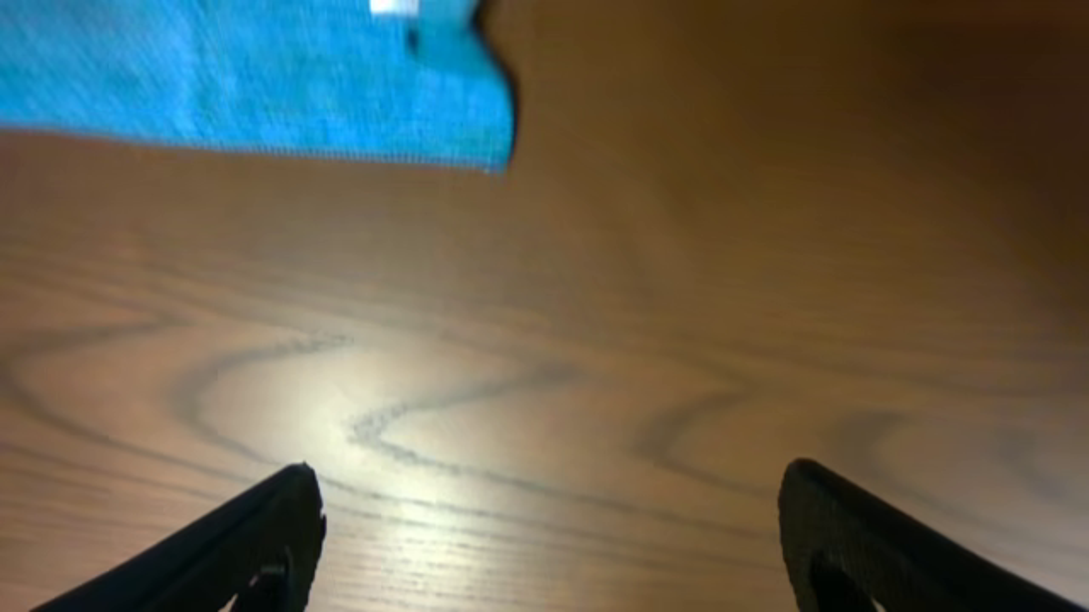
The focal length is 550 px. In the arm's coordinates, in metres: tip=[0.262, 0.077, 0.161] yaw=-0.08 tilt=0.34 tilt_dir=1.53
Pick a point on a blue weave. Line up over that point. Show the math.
Blue weave: pixel (296, 77)
Spot straight below the gripper: (546, 344)
Gap right in the picture ≈ -0.113 m
Gap up in the picture ≈ 0.122 m
Picture right, in the arm's axes = (cos(yaw), sin(yaw)) = (cos(-0.08), sin(-0.08)) = (0.997, -0.080)
Picture up, in the arm's axes = (-sin(yaw), cos(yaw)) = (0.080, 0.997)
Move = gap right × picture right + gap up × picture up = -0.113 × (0.997, -0.080) + 0.122 × (0.080, 0.997) = (-0.103, 0.131) m
New position = tip + move = (0.262, 0.077) + (-0.103, 0.131) = (0.159, 0.208) m
Length of the move = √((-0.103)² + 0.131²) = 0.167 m
Lined up to begin with (within 0.02 m)? 0.167 ≥ 0.02, so no
